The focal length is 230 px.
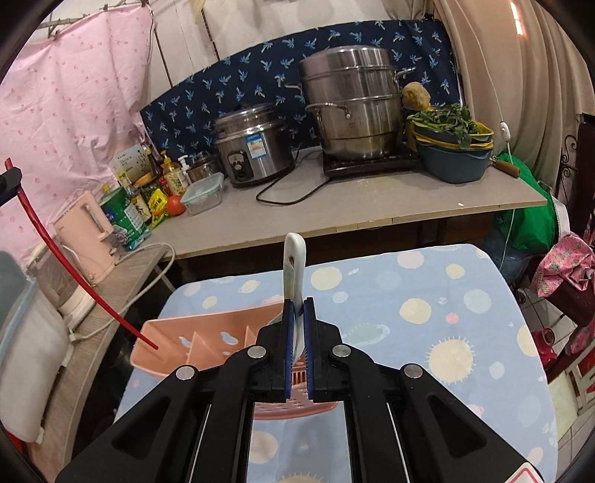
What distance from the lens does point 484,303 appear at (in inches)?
9.99

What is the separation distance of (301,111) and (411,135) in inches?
18.95

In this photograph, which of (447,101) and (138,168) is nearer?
(447,101)

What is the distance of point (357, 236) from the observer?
534 millimetres

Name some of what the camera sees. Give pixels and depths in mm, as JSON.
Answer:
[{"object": "white spoon", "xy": [295, 260], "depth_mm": 102}]

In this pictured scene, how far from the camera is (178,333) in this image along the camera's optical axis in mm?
216

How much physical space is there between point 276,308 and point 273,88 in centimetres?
90.3

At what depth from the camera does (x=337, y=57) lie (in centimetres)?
40.3

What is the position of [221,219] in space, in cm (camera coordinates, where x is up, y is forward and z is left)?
(8.6, 61.9, 21.8)

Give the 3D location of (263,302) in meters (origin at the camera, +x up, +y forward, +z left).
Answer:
(-0.091, 0.391, 0.062)

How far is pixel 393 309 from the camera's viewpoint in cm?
30.5

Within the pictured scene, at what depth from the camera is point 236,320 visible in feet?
0.655

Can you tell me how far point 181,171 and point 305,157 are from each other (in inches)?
20.77

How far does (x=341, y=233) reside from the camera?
0.511m

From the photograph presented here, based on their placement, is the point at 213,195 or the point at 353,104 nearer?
the point at 353,104

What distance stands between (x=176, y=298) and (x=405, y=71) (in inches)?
31.20

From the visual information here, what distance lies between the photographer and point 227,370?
6.4 cm
